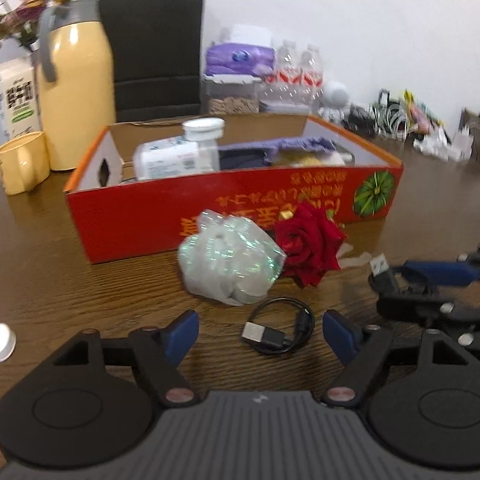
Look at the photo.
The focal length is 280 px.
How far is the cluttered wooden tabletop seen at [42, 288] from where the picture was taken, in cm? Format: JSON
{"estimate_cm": 17.7}

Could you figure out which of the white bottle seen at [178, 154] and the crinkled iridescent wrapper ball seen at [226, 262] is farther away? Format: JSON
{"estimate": "white bottle"}

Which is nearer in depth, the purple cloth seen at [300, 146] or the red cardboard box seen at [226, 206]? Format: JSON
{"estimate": "red cardboard box"}

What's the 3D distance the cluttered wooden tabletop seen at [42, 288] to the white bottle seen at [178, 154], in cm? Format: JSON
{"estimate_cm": 17.5}

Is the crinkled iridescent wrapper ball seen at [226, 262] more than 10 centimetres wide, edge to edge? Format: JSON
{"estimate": false}

